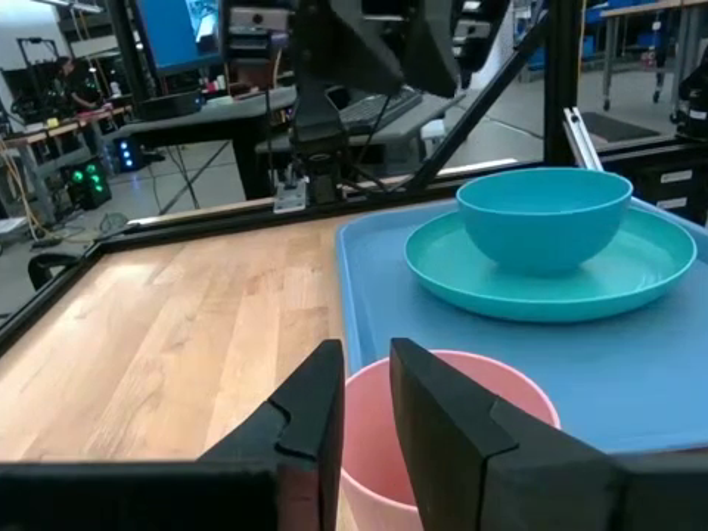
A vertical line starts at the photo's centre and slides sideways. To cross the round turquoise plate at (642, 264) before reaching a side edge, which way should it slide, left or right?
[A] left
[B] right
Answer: [B] right
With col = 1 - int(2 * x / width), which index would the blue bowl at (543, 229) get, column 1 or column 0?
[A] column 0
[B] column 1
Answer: [A] column 0
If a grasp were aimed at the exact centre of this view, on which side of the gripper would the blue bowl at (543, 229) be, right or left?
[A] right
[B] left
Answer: [A] right
